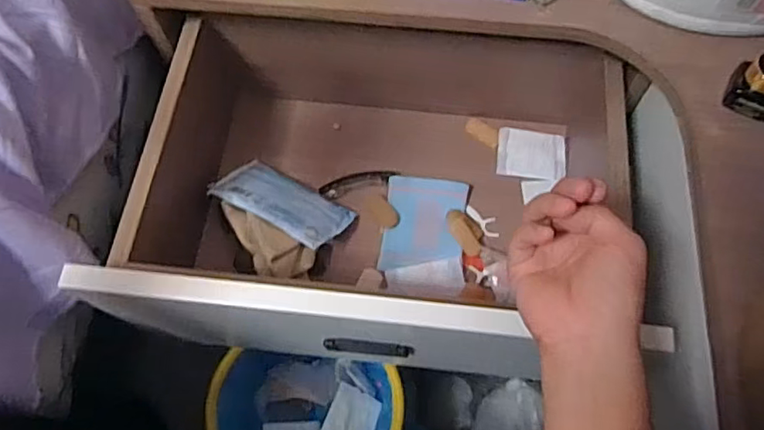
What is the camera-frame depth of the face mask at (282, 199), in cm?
63.1
